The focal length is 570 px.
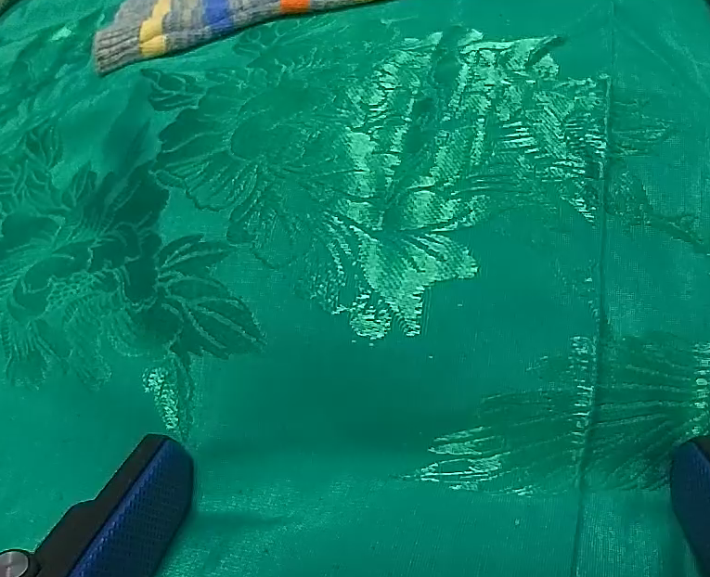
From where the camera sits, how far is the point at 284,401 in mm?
108

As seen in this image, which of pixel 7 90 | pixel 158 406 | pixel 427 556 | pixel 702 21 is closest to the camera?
pixel 427 556

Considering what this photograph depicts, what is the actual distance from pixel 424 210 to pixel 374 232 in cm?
1.2

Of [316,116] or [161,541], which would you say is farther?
[316,116]

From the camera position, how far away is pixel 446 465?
9.4 centimetres

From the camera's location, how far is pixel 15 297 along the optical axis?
0.143 metres

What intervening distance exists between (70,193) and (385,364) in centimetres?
11.9

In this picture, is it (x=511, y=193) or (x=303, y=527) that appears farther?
(x=511, y=193)

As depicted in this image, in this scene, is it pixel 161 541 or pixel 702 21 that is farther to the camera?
pixel 702 21

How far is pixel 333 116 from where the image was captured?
0.496ft

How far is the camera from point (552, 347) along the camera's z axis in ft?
0.333

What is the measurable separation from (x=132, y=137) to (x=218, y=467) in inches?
4.46

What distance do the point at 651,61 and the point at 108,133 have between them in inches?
6.79

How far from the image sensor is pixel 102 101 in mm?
189

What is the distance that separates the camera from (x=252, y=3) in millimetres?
194

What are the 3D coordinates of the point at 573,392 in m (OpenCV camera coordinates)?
(0.038, 0.019, 0.096)

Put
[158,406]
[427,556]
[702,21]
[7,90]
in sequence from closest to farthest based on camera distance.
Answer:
[427,556] → [158,406] → [702,21] → [7,90]

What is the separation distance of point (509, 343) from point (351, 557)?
0.158ft

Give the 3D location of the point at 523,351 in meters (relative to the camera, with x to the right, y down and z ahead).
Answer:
(0.031, 0.012, 0.102)

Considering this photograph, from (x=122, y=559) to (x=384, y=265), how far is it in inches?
3.02

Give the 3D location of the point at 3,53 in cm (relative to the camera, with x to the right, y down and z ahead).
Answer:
(-20.7, -13.1, 26.5)

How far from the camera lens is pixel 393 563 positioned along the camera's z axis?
3.36 inches

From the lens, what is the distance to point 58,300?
0.138 m
